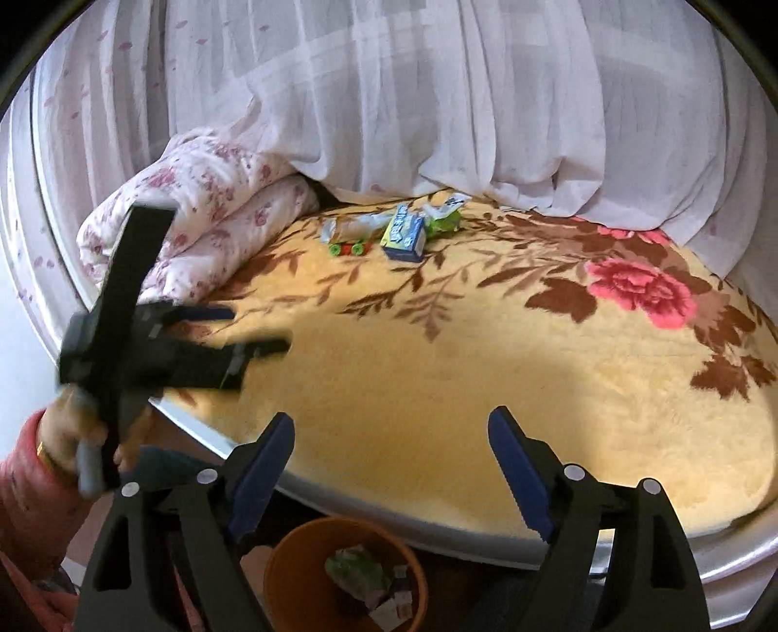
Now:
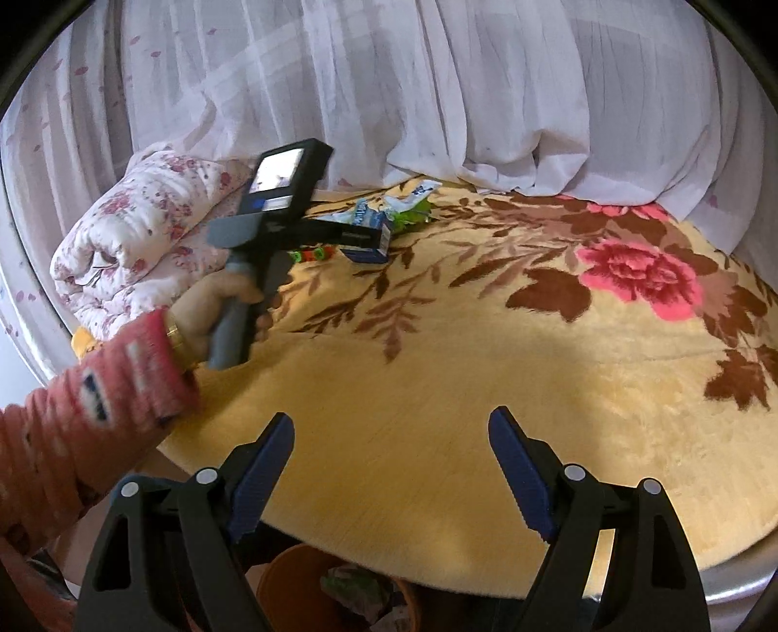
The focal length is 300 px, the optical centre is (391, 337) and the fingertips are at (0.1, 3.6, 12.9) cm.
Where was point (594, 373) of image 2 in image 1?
[599, 361]
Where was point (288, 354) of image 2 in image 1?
[334, 331]
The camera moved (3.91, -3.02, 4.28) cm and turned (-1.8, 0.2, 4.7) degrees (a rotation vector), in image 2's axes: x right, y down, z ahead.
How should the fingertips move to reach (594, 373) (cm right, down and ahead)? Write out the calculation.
Same point in image 1: (599, 361)
Lens distortion: too large to triangulate
Estimated depth ≈ 20.0 cm
Right of the camera ≈ 16.3 cm
Down from the camera ≈ 2.9 cm
Offset = (right, down, depth) - fingertips = (16.3, 2.9, 20.0) - (0.1, 3.6, 12.9) = (16.2, -0.7, 7.1) cm
Between the fingers? no
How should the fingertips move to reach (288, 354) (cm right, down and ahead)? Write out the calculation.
Same point in image 1: (334, 331)
Lens distortion: too large to triangulate
Estimated depth ≈ 29.1 cm
Right of the camera ≈ -10.5 cm
Down from the camera ≈ 1.8 cm
Offset = (right, down, depth) - fingertips = (-10.5, 1.8, 29.1) - (0.1, 3.6, 12.9) = (-10.6, -1.8, 16.2) cm
Between the fingers? no
